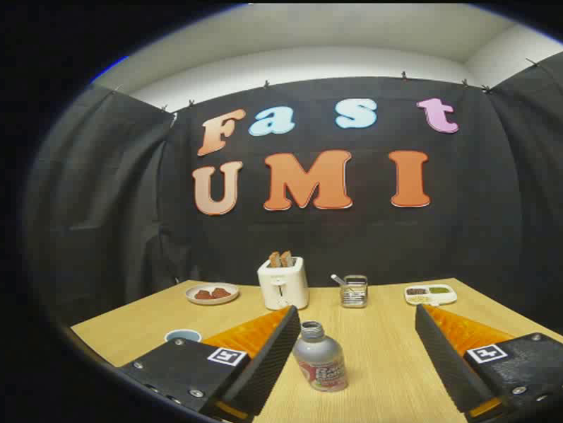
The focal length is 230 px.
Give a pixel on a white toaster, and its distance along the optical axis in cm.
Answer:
[283, 284], 65.8 cm

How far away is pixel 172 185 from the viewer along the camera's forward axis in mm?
1122

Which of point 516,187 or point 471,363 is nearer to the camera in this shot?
point 471,363

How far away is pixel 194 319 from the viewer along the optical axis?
0.624 metres

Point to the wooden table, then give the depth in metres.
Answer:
[379,376], 0.284 metres

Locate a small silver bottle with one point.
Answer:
[319,358]

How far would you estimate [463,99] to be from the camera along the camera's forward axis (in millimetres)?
748

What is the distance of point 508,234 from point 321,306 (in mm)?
923

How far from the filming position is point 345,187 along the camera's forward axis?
888 mm

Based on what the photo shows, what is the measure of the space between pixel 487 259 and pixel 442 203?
384 mm

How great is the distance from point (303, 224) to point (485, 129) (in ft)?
3.401

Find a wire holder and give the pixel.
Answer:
(354, 291)

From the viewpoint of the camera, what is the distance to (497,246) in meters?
0.653

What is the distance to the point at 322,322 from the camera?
0.574 m

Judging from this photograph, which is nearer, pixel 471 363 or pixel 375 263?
pixel 471 363

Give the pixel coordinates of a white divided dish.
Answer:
[430,293]

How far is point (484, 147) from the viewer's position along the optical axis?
2.289 ft

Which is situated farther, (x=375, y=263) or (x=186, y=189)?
(x=186, y=189)

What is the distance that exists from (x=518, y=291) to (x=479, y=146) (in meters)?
0.877

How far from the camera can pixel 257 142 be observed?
40.24 inches

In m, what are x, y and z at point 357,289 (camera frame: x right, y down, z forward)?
(0.233, 0.291, 0.666)

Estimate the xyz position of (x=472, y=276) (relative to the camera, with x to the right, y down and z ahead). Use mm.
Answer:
(808, 326, 688)
